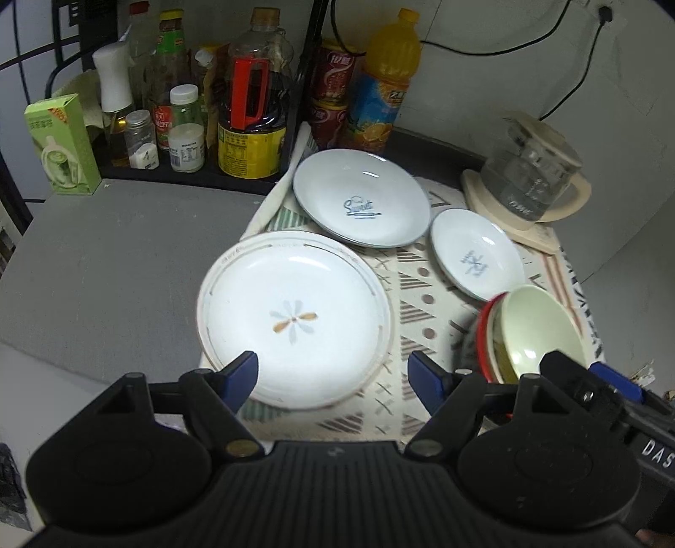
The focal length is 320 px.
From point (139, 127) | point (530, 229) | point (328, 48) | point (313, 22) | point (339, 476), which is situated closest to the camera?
point (339, 476)

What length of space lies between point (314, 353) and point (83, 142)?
43.9 cm

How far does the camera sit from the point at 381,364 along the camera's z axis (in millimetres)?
335

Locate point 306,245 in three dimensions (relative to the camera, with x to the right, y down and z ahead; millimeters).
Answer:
(-34, -45, 373)

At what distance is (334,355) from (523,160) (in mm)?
422

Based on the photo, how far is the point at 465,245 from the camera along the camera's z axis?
466 mm

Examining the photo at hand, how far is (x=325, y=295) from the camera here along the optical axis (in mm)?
358

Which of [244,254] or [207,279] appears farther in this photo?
[244,254]

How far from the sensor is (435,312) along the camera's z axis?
38.9cm

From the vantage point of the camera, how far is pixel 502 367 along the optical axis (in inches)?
10.00

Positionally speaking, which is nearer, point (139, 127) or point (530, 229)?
point (139, 127)

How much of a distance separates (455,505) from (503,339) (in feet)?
0.82

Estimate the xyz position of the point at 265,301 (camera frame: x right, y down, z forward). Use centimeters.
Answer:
(-7.5, 2.0, 33.9)

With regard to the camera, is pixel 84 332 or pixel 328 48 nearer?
pixel 84 332

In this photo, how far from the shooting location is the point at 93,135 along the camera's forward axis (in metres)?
0.37

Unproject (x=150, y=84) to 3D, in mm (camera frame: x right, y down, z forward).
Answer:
(-268, -288, 331)

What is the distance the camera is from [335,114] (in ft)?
1.53

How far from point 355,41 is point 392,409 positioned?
544 mm

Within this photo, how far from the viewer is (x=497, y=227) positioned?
18.67 inches

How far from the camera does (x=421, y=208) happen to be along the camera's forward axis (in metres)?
0.45

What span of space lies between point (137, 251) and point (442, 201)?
488mm

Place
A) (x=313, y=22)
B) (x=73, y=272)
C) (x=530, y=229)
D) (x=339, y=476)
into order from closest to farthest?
1. (x=339, y=476)
2. (x=313, y=22)
3. (x=73, y=272)
4. (x=530, y=229)

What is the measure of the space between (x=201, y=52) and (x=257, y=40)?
8.8 centimetres
